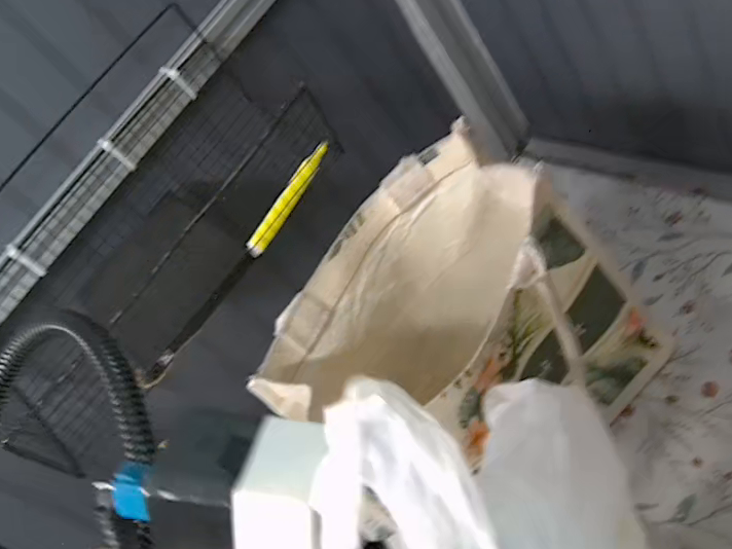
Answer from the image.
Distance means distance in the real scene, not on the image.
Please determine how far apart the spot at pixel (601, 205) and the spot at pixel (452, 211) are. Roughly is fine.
25 cm

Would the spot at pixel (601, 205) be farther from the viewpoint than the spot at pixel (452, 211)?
yes

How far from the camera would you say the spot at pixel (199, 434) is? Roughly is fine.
19 cm

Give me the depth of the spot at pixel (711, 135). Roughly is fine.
70 cm

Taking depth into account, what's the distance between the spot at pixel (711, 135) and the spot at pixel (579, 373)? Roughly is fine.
32 cm

